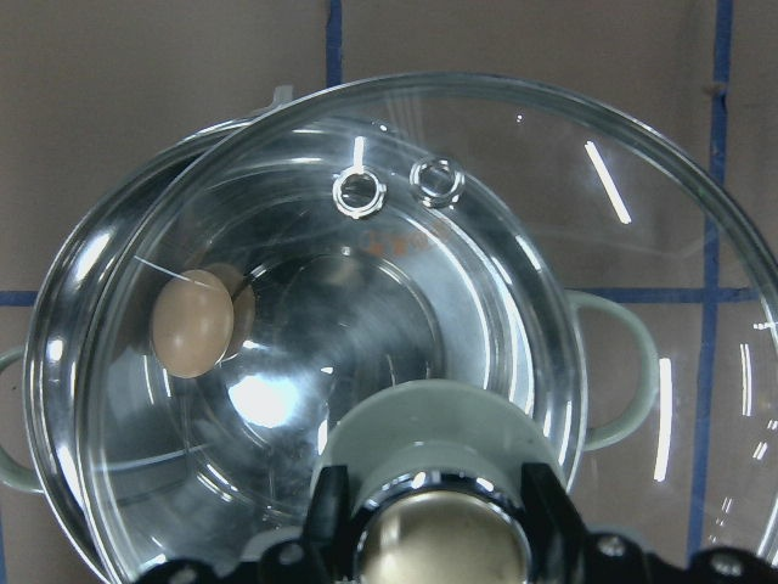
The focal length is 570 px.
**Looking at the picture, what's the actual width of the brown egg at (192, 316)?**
~3.3 cm

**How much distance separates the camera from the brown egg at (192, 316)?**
~23.8 cm

